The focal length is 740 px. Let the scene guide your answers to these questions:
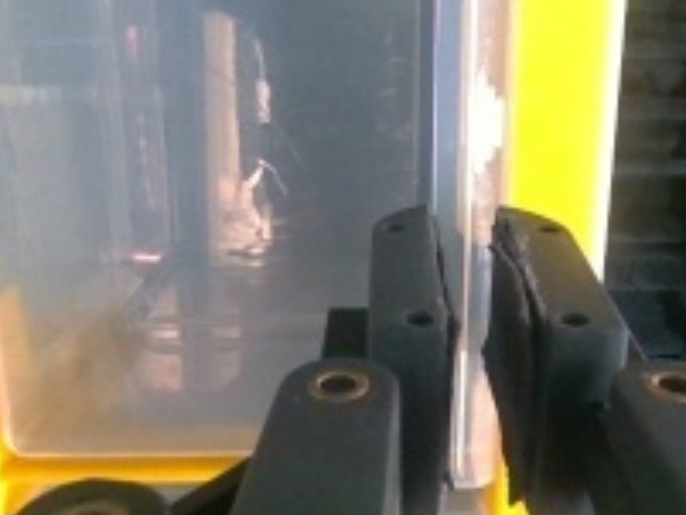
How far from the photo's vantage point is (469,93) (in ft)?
0.309

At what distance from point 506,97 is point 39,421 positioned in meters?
0.098

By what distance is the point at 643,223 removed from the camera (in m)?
1.860

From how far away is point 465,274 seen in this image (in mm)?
103

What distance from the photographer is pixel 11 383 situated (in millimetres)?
123

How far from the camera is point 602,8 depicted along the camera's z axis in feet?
0.303

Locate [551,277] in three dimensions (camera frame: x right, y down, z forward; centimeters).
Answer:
(2.5, 0.2, 8.7)

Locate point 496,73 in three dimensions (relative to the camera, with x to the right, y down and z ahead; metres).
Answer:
(0.020, -0.024, 0.093)

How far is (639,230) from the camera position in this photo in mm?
1864

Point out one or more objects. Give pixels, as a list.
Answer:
- drawer (196, 151)

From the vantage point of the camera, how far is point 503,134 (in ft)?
0.312

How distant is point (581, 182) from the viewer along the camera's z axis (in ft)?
0.321
